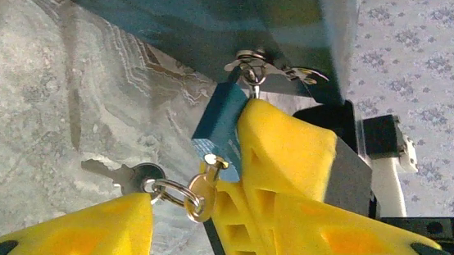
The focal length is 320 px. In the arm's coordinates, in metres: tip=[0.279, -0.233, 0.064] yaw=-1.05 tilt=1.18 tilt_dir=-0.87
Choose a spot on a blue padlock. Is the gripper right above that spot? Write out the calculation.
Blue padlock: pixel (218, 116)
Where the gripper would land: (82, 174)
Offset right in the image ≈ 0.009 m
Offset up in the image ≈ 0.026 m
Image right, in the arm's axes = (cos(yaw), sin(yaw)) = (cos(-1.05), sin(-1.05)) = (0.498, -0.867)
Image up, in the arm's axes = (-sin(yaw), cos(yaw)) = (0.867, 0.498)
Move = offset right × image right + offset up × image up = 0.009 × (0.498, -0.867) + 0.026 × (0.867, 0.498) = (0.027, 0.005) m
Goal = tip + move = (0.279, -0.233) + (0.027, 0.005) = (0.306, -0.228) m
Distance to move = √(0.027² + 0.005²) = 0.027 m
Lined up (within 0.02 m)? 0.027 ≥ 0.02, so no
